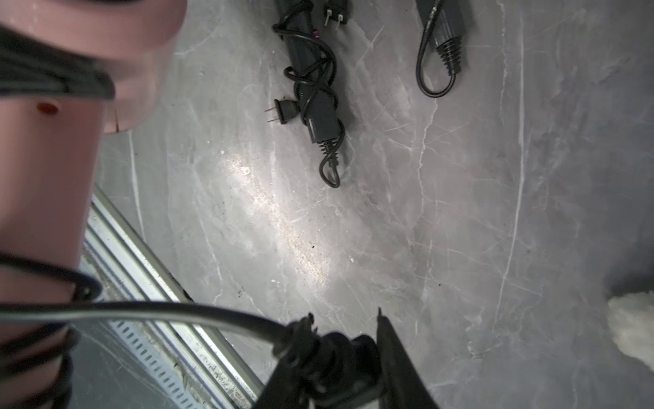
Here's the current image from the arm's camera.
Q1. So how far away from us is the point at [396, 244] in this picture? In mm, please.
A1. 291 millimeters

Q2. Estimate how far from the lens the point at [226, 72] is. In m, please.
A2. 0.279 meters

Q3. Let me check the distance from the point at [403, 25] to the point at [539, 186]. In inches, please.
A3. 9.0 inches

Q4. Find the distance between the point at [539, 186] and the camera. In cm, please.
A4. 26.1 centimeters

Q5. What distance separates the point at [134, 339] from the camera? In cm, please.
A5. 36.3 centimeters

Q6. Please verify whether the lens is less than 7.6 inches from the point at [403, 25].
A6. Nope

